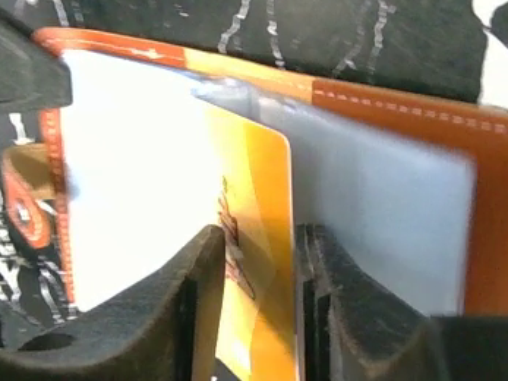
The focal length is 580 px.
gripper to the wallet @ (x=438, y=192): go left or go right?
Right.
At what distance from the camera does the wallet @ (x=438, y=192) appear in inches?
4.8 inches.
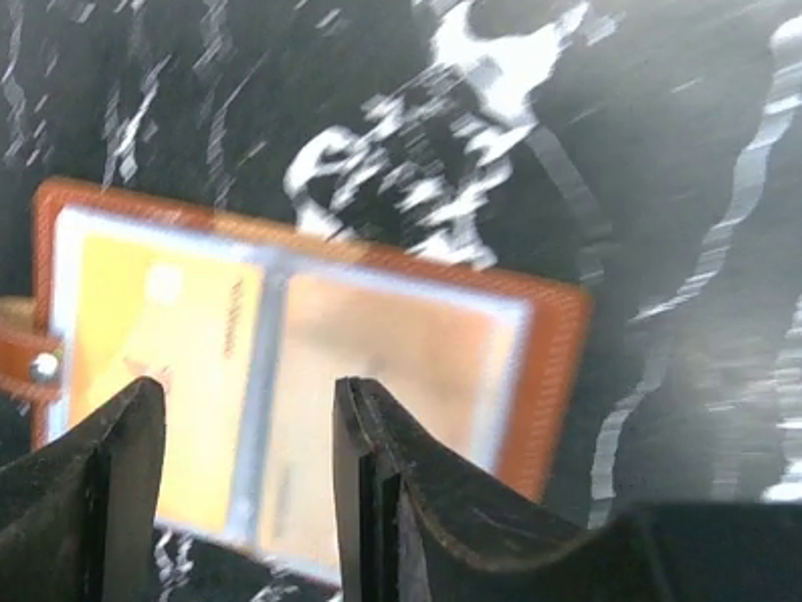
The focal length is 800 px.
At what distance from the camera does the card holder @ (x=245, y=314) appear in inches?
8.6 inches.
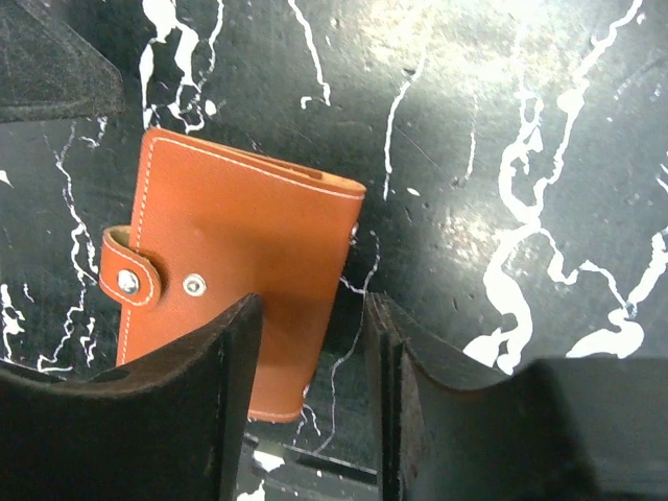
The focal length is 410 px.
At what distance from the camera does the wallet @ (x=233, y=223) appear in inches?
5.5 inches.
